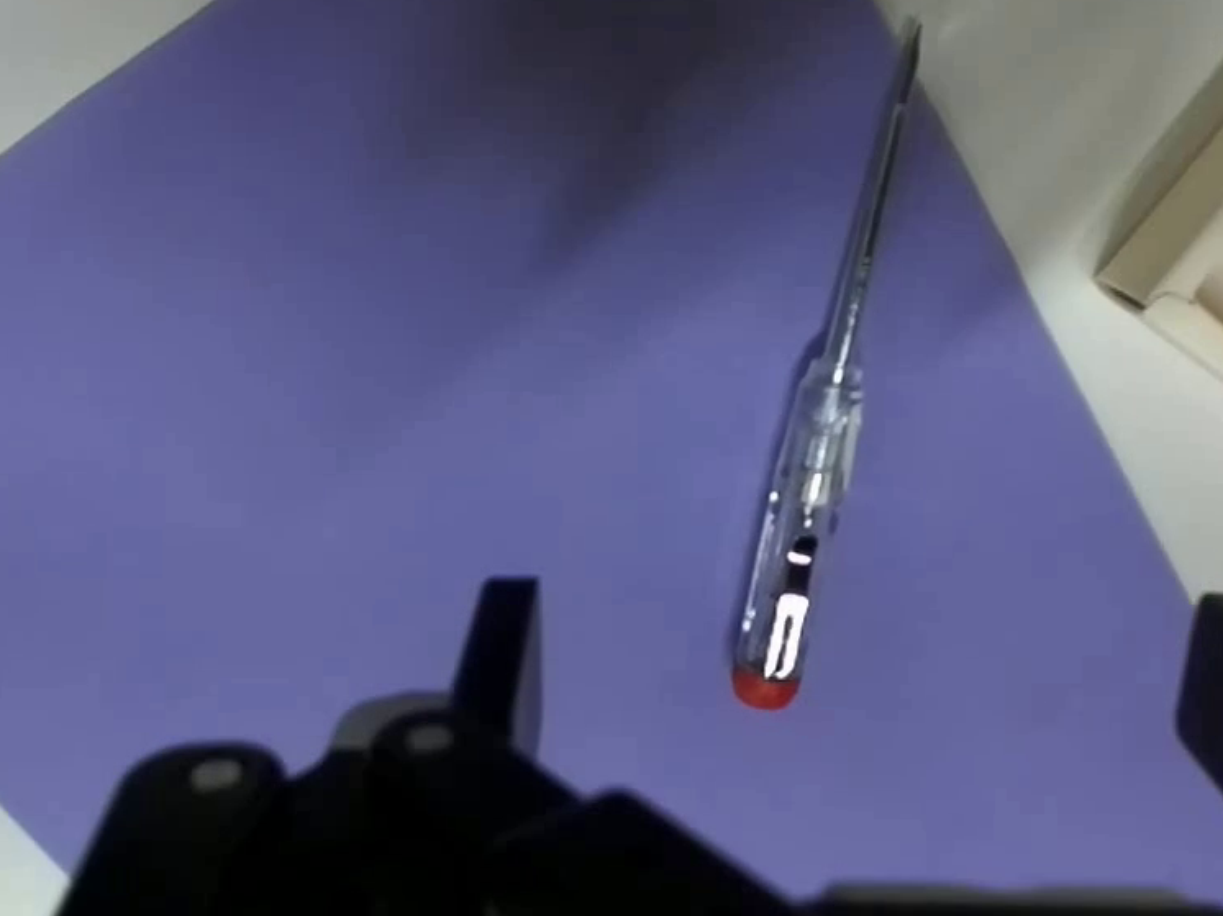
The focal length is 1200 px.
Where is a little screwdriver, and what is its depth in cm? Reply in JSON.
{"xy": [807, 503], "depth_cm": 25.5}
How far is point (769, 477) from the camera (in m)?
0.260
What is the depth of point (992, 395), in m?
0.254
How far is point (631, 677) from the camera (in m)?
0.275
